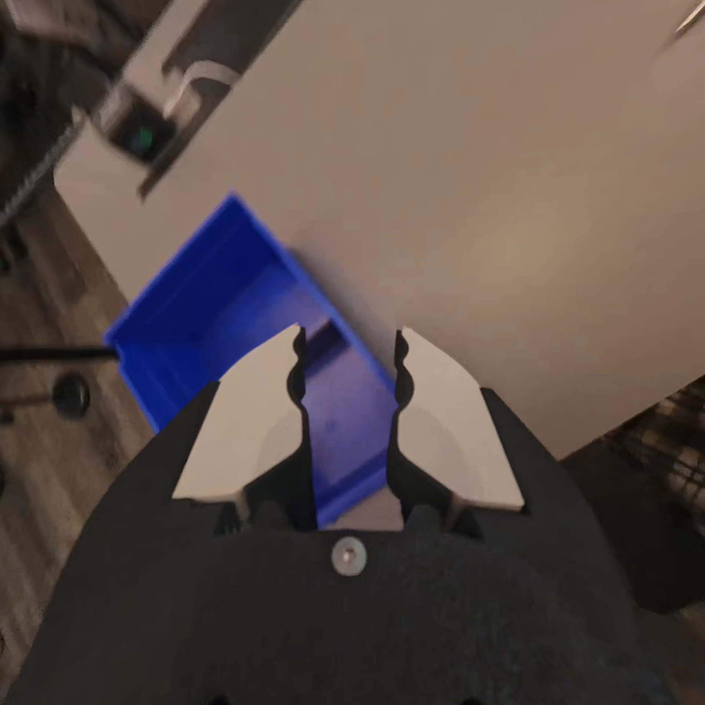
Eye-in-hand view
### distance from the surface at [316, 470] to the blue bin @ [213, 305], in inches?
9.3 inches

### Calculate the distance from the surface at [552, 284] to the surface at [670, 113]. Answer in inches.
6.6 inches

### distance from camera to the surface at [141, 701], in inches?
1.4 inches

